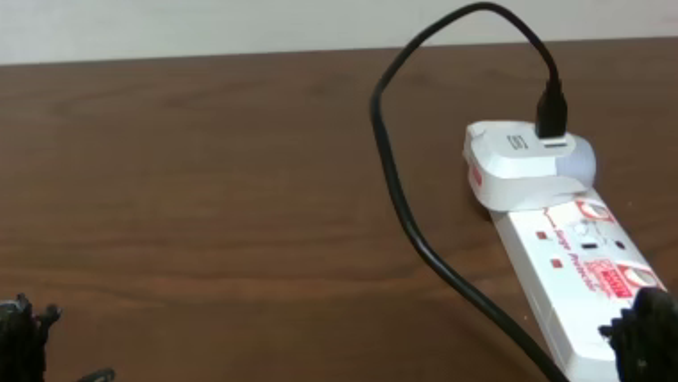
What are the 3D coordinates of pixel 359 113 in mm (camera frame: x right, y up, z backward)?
(17, 66, -485)

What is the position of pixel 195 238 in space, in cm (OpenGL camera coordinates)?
(-9.1, -2.9, -36.5)

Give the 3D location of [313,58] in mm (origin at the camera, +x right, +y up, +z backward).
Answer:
(-27, 135, -579)

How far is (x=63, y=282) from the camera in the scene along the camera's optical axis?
0.337 metres

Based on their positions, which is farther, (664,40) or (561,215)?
(664,40)

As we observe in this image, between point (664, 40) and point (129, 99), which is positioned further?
point (664, 40)

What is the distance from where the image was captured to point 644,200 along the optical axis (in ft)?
1.279

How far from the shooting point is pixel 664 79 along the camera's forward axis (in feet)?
1.737

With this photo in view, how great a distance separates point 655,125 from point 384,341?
309mm

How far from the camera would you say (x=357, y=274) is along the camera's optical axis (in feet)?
1.107

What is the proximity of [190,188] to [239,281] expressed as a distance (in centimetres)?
10.3

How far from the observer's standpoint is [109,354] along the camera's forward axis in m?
0.297

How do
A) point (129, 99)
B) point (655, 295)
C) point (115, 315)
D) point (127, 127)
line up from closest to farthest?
point (655, 295) < point (115, 315) < point (127, 127) < point (129, 99)

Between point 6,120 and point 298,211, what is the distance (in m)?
0.298

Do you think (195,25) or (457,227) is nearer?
(457,227)

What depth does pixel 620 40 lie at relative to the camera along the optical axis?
0.604 m

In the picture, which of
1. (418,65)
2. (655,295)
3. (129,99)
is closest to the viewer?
(655,295)

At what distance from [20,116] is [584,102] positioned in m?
0.494

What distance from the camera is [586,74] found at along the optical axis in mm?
540

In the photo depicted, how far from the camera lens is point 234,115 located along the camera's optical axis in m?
0.489

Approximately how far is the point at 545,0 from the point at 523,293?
1.258 ft

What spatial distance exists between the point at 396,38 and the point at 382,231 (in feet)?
0.989

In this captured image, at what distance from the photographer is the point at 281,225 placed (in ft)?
1.223
